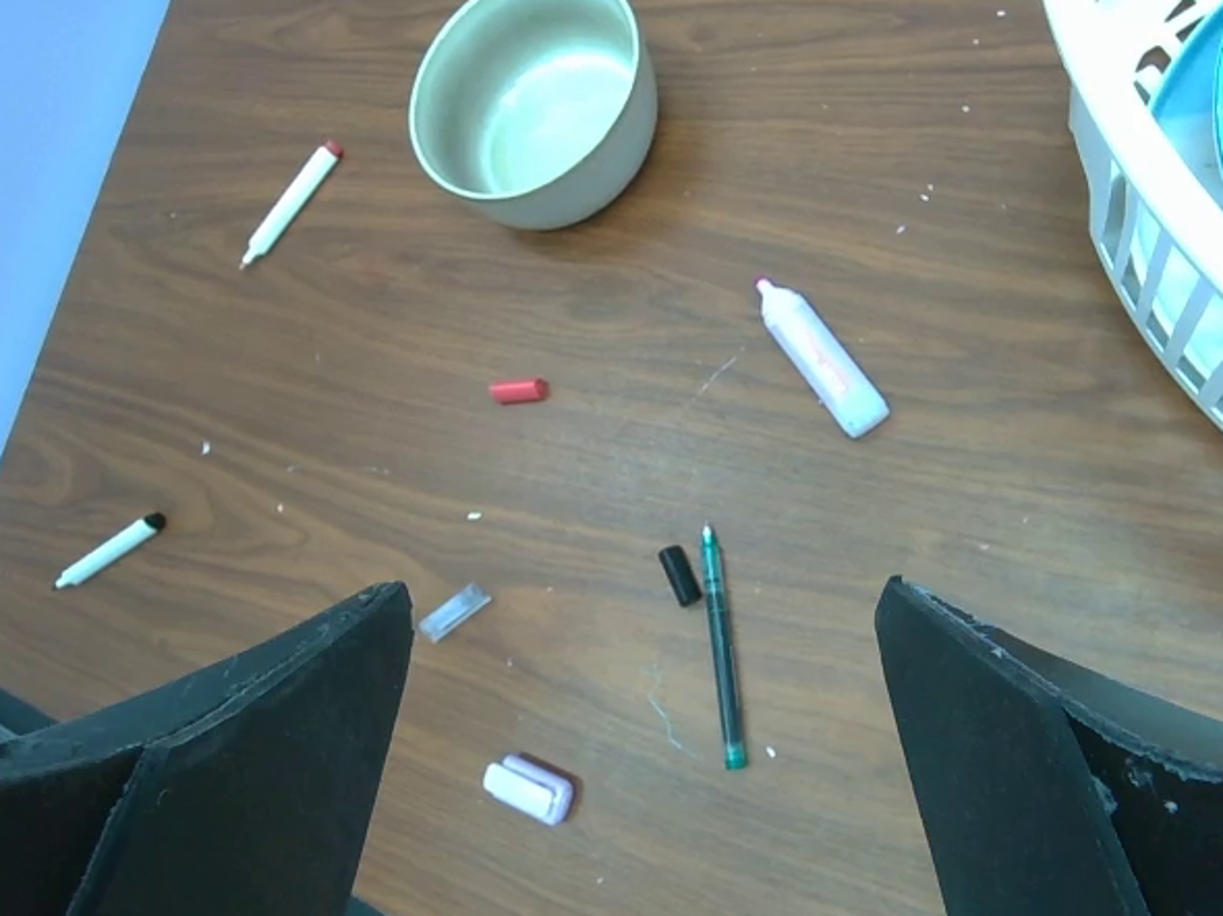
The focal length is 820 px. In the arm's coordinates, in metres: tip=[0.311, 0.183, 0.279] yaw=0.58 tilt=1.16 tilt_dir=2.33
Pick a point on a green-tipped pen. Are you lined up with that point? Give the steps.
Green-tipped pen: pixel (712, 564)
Spot straight below the gripper: (851, 667)
Gap right in the picture ≈ -0.065 m
Gap up in the picture ≈ 0.051 m
Picture right, in the arm's axes = (cos(yaw), sin(yaw)) = (cos(0.58), sin(0.58)) = (0.836, 0.548)
Picture up, in the arm's axes = (-sin(yaw), cos(yaw)) = (-0.548, 0.836)
Move = gap right × picture right + gap up × picture up = -0.065 × (0.836, 0.548) + 0.051 × (-0.548, 0.836) = (-0.082, 0.007) m
Target = tip + move = (0.311, 0.183) + (-0.082, 0.007) = (0.229, 0.190) m
Length of the move = √((-0.082)² + 0.007²) = 0.082 m
Lined up (within 0.02 m)? 0.082 ≥ 0.02, so no
